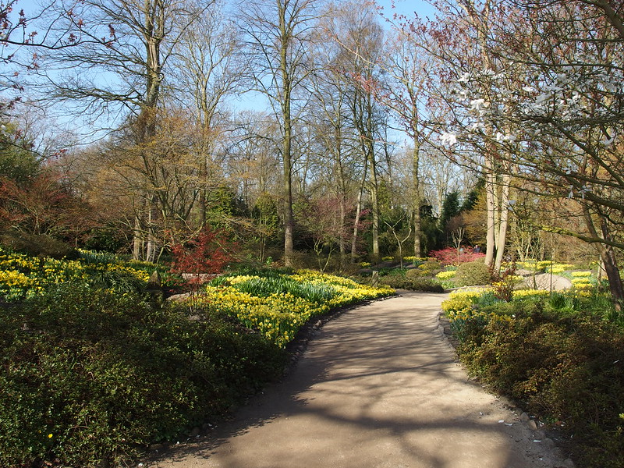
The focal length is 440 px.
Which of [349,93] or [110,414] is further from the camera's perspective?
[349,93]

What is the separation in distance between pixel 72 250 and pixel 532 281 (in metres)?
13.5

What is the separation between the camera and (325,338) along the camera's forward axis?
7.65 m

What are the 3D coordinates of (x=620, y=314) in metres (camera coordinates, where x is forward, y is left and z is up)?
(6.28, -4.37, -1.14)

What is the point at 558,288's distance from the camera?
12.9 metres

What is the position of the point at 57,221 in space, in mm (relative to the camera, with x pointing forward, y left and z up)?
(14883, 8555, 406)

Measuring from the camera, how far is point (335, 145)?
25.1 metres

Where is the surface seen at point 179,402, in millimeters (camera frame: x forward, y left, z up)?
(3738, 1116, -1425)

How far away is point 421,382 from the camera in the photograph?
17.0 ft

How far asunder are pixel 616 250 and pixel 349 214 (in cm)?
1703

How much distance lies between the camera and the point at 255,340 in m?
5.44

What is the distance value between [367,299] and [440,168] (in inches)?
1235

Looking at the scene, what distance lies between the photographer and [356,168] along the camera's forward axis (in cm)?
3017

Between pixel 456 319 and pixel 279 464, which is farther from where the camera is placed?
pixel 456 319

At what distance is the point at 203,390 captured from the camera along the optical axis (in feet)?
13.7

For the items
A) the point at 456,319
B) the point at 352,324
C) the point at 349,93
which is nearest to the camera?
the point at 456,319

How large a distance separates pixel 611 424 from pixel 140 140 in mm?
12069

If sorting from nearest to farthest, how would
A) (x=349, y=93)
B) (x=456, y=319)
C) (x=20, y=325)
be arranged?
(x=20, y=325) < (x=456, y=319) < (x=349, y=93)

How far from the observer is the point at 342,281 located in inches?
559

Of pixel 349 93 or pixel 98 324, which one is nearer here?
pixel 98 324

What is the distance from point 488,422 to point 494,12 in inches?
151

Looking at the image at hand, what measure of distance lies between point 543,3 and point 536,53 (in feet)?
1.56

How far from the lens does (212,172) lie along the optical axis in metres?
13.1
